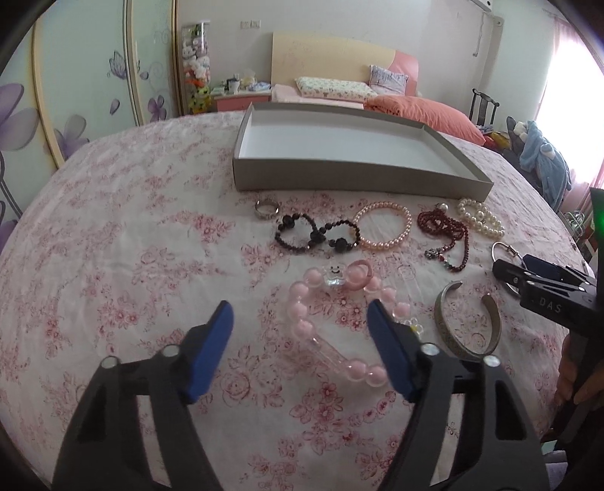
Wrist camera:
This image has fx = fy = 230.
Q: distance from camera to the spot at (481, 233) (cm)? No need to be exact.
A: 21 cm
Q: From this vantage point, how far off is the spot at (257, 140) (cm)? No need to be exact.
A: 28 cm
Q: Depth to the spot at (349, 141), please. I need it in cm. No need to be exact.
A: 31 cm
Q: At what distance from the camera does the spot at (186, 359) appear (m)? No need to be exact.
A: 0.07 m
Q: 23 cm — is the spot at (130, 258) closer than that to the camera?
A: yes
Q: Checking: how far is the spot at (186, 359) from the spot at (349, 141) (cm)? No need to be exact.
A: 33 cm
